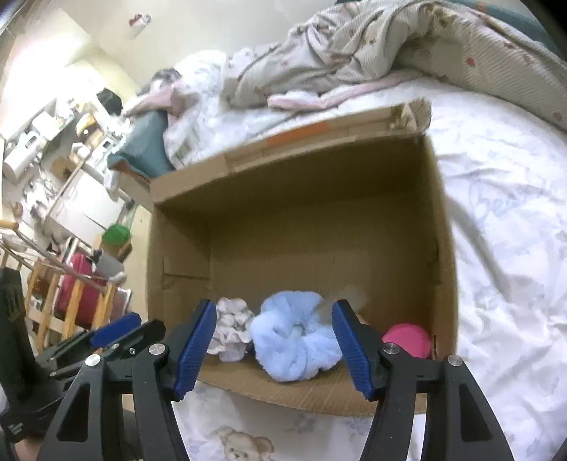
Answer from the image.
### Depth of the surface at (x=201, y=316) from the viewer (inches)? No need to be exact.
4 in.

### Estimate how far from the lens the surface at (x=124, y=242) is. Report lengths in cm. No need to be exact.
The surface at (x=124, y=242) sits about 177 cm away.

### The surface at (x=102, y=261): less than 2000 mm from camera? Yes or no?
yes

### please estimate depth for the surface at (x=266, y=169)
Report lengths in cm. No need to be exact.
18 cm or so.

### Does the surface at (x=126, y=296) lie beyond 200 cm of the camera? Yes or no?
no

